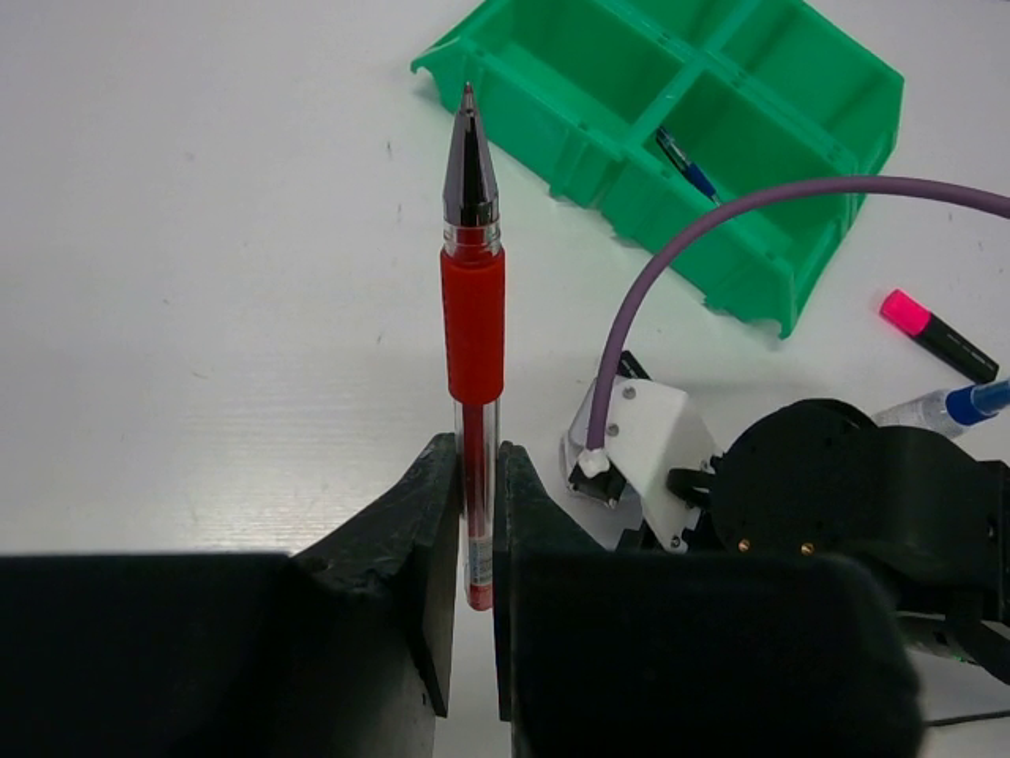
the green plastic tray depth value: 0.452 metres
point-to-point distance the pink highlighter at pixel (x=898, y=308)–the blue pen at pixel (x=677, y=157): 0.221 metres
